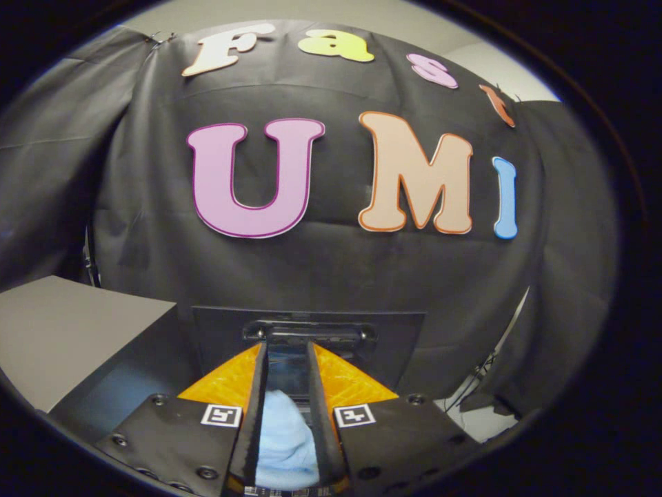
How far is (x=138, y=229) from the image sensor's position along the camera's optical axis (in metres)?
0.41

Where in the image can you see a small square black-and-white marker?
[221,415]

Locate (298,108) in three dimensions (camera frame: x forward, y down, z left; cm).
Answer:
(39.5, -34.7, 5.3)

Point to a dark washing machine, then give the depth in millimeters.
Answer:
(392,339), 310 millimeters

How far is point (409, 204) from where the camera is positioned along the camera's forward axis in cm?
45.3

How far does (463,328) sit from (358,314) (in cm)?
51.2

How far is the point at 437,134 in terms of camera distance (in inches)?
17.41

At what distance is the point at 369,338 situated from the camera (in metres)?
0.30

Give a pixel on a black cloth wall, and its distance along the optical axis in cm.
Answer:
[295,276], 48.2 cm

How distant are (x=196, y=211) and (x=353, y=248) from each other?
36.3 centimetres

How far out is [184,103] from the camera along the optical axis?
361 millimetres

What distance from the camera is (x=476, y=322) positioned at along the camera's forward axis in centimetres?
58.6

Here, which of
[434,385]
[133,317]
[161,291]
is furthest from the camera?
[434,385]

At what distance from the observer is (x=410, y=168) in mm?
432

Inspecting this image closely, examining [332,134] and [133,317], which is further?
[332,134]

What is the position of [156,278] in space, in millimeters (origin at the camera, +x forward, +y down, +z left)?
(450, 86, 445)

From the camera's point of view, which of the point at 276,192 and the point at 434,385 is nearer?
the point at 276,192

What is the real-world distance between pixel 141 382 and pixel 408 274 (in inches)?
21.49

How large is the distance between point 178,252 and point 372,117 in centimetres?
56.3

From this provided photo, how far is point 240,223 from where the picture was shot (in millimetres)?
443
